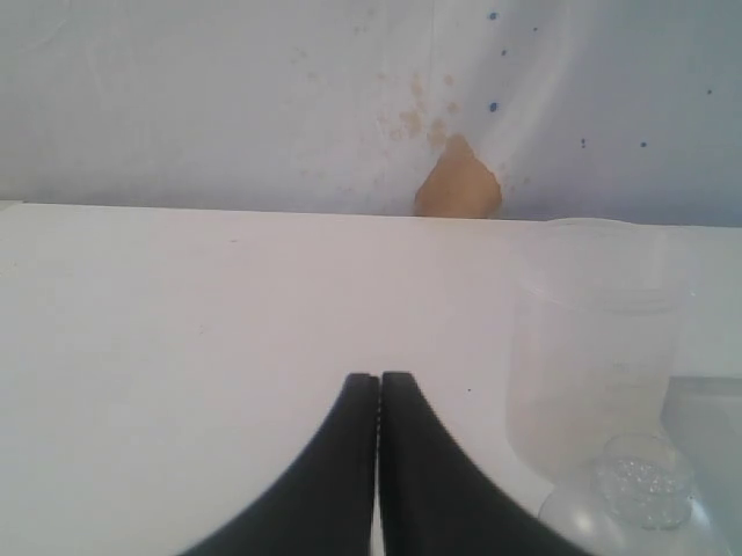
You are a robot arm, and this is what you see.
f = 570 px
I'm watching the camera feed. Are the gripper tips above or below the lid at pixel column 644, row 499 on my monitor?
above
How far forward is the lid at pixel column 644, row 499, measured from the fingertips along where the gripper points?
approx. 11.3 centimetres
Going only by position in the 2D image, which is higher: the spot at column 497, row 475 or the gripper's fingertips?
the gripper's fingertips
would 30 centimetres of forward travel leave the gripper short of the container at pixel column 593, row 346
no
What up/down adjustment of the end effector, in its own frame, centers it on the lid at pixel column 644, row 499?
down by 13.3 centimetres
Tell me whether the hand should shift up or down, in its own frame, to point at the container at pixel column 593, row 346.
down
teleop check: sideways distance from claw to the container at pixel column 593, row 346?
right by 11.4 centimetres
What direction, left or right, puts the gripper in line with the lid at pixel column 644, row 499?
right
